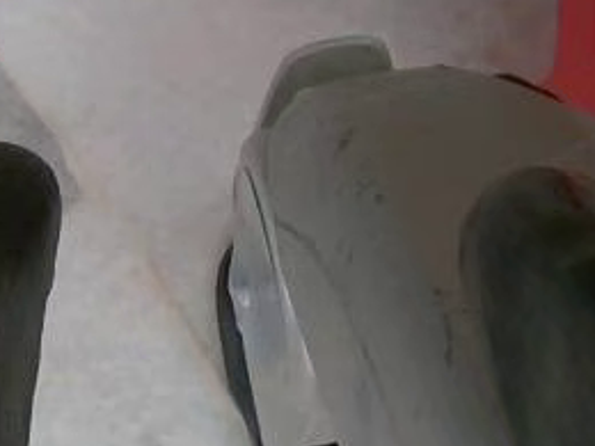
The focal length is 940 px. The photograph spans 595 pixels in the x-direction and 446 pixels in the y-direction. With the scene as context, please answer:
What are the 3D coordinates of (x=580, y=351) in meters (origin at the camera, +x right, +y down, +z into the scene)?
(0.023, 0.011, 0.081)

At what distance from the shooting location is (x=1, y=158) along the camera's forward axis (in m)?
0.09

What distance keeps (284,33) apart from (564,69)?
6.85 inches

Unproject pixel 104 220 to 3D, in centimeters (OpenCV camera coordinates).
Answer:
(-12.0, -0.1, 56.8)

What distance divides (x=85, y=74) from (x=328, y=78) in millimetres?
312

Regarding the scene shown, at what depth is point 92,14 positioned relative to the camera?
563mm

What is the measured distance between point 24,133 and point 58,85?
0.04 meters

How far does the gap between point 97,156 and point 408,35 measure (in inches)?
8.13

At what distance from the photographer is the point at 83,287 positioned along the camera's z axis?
569 mm

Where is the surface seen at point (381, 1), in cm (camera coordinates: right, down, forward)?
(5.0, -13.7, 58.1)

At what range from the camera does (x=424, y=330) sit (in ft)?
0.39

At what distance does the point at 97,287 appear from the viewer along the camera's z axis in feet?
1.87

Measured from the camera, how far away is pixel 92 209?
1.861 ft

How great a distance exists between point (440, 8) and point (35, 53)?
9.94 inches

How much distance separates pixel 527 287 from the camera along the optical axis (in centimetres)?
9.1

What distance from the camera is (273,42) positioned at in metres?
0.57

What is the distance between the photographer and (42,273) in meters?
0.09
